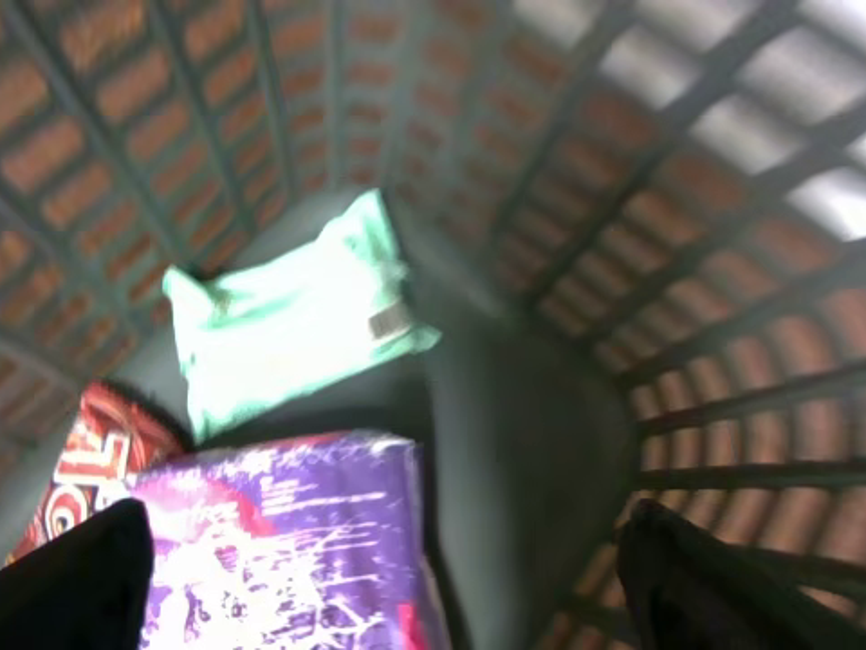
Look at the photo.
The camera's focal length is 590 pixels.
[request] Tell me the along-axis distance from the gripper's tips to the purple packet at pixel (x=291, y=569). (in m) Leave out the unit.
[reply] 0.084
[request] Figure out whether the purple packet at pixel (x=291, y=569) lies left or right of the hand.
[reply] left
